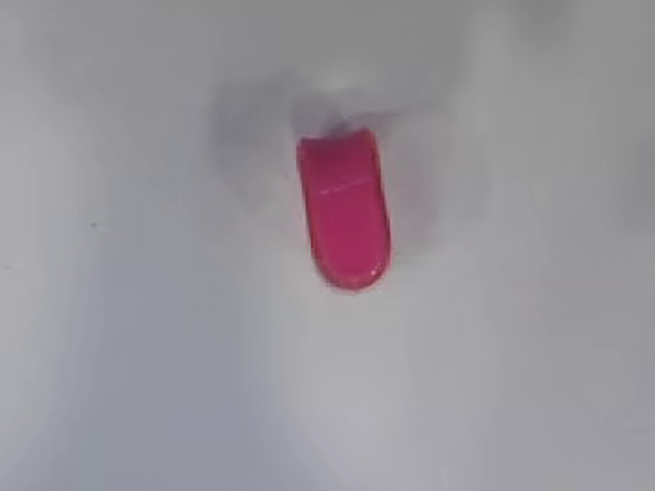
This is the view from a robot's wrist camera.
Input: What gripper opening do I need for the pink sharpener? Use a full sentence.
Output: The real-world width of the pink sharpener is close to 1.8 centimetres.
Input: Need to know how long the pink sharpener is before moving on. Use a full sentence.
Output: The true length of the pink sharpener, not its pixel size, is 3.8 centimetres.
